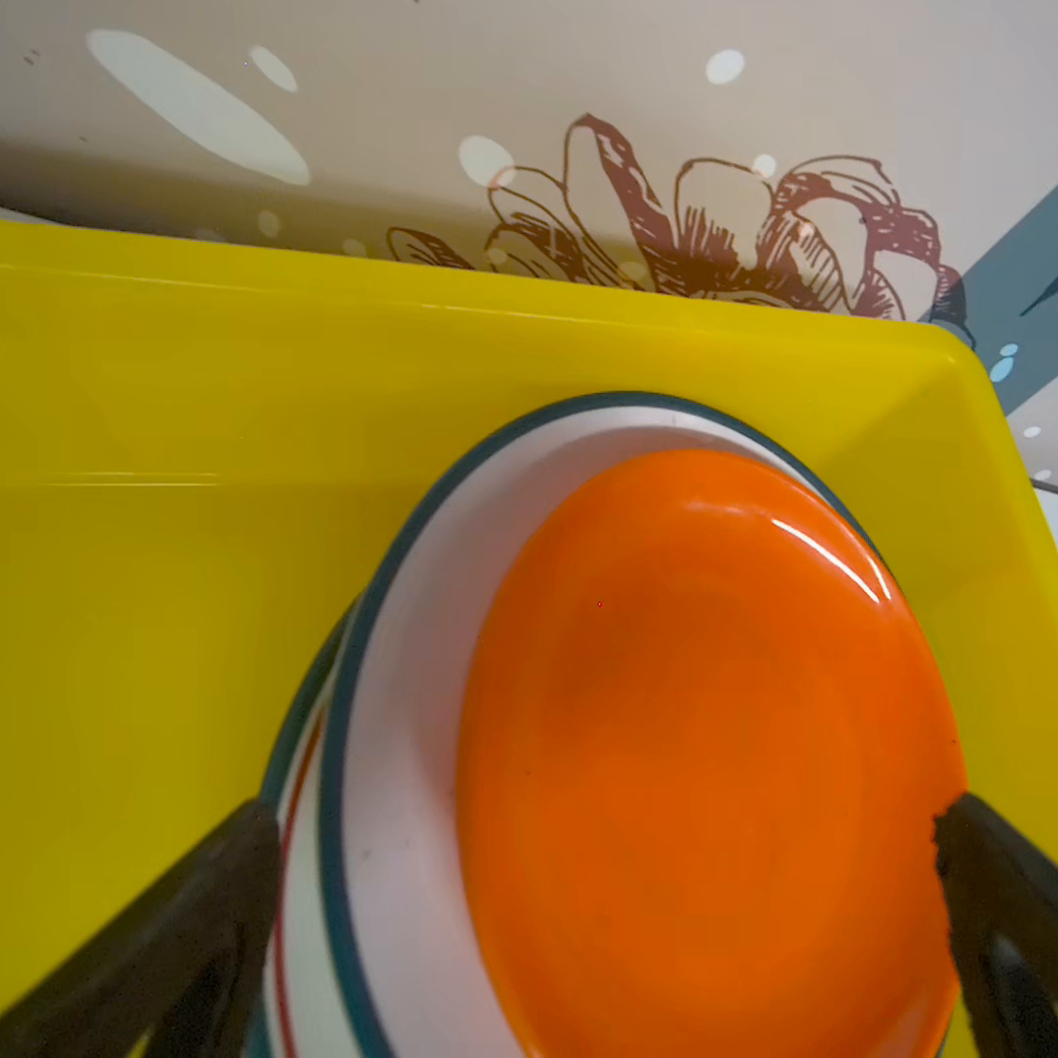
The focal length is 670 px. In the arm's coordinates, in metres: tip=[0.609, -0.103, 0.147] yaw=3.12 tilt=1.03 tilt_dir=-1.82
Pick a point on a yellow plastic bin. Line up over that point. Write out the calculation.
Yellow plastic bin: at (44, 471)
Where the gripper would land: (508, 843)
Gap right in the picture: about -0.126 m
Gap up in the picture: about 0.087 m
Picture right, in the arm's axes = (cos(yaw), sin(yaw)) = (cos(3.12), sin(3.12)) = (-1.000, 0.022)
Picture up, in the arm's axes = (-sin(yaw), cos(yaw)) = (-0.022, -1.000)
Move = gap right * picture right + gap up * picture up = -0.126 * (-1.000, 0.022) + 0.087 * (-0.022, -1.000) = (0.124, -0.090) m
Goal = tip + move = (0.609, -0.103) + (0.124, -0.090) = (0.733, -0.193) m
Distance to move = sqrt(0.124^2 + (-0.090)^2) = 0.153 m
Lined up before the move (within 0.02 m)? 0.153 >= 0.02, so no
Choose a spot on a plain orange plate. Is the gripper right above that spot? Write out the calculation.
Plain orange plate: at (714, 756)
Where the gripper would land: (508, 843)
Gap right in the picture: about 0.053 m
Gap up in the picture: about 0.018 m
Picture right, in the arm's axes = (cos(yaw), sin(yaw)) = (cos(3.12), sin(3.12)) = (-1.000, 0.022)
Picture up, in the arm's axes = (-sin(yaw), cos(yaw)) = (-0.022, -1.000)
Move = gap right * picture right + gap up * picture up = 0.053 * (-1.000, 0.022) + 0.018 * (-0.022, -1.000) = (-0.053, -0.017) m
Goal = tip + move = (0.609, -0.103) + (-0.053, -0.017) = (0.556, -0.120) m
Distance to move = sqrt((-0.053)^2 + (-0.017)^2) = 0.056 m
Lined up (within 0.02 m)? 0.056 >= 0.02, so no
